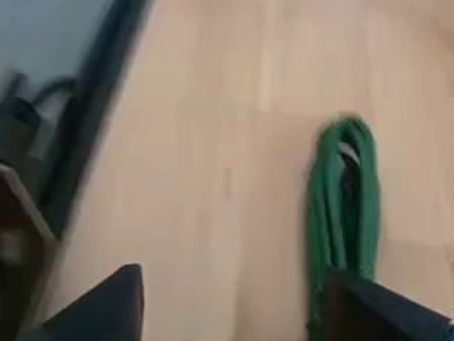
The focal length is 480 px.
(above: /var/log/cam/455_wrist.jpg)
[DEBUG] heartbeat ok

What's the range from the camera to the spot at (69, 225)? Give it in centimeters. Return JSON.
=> {"value_cm": 17.2}
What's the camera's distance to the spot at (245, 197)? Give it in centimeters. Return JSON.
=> {"value_cm": 18.1}
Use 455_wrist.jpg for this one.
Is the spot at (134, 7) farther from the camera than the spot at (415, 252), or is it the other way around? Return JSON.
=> {"value": "spot at (134, 7)"}
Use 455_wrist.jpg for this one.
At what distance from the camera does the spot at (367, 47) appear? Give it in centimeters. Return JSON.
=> {"value_cm": 24.2}
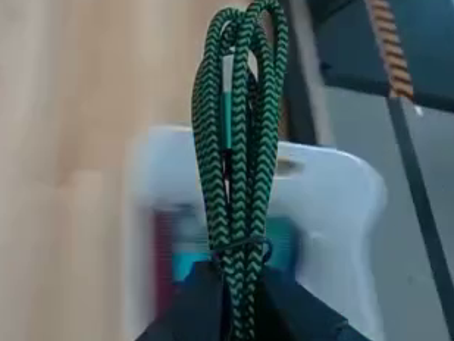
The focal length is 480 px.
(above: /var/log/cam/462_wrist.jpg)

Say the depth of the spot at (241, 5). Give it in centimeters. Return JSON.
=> {"value_cm": 44.3}
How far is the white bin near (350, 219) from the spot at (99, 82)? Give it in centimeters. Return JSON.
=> {"value_cm": 19.8}
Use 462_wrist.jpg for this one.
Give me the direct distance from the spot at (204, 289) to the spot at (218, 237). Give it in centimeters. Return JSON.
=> {"value_cm": 1.6}
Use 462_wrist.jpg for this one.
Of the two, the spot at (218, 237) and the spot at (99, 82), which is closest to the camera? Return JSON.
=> {"value": "spot at (218, 237)"}
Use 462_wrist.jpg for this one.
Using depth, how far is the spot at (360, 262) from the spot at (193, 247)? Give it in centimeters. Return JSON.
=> {"value_cm": 10.4}
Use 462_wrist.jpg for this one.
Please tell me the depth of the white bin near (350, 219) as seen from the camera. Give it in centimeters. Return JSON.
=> {"value_cm": 30.2}
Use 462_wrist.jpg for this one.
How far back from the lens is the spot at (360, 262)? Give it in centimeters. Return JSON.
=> {"value_cm": 29.4}
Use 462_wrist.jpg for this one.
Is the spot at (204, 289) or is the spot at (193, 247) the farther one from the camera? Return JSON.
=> {"value": "spot at (193, 247)"}
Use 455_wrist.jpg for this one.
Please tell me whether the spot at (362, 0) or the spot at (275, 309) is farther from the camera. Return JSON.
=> {"value": "spot at (362, 0)"}
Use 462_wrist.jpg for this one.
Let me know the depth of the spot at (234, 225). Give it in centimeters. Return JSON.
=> {"value_cm": 10.4}
